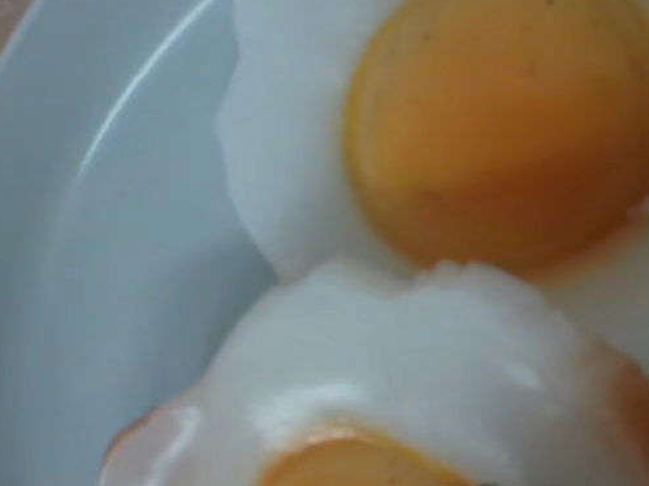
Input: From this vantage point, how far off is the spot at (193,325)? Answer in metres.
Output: roughly 0.174 metres
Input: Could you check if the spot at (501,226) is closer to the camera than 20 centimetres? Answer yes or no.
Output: yes
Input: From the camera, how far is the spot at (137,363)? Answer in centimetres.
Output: roughly 17.8 centimetres
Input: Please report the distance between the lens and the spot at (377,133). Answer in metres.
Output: roughly 0.149 metres
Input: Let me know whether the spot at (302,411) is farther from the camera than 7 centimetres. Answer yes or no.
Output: yes
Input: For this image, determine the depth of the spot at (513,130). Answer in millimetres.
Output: roughly 141 millimetres
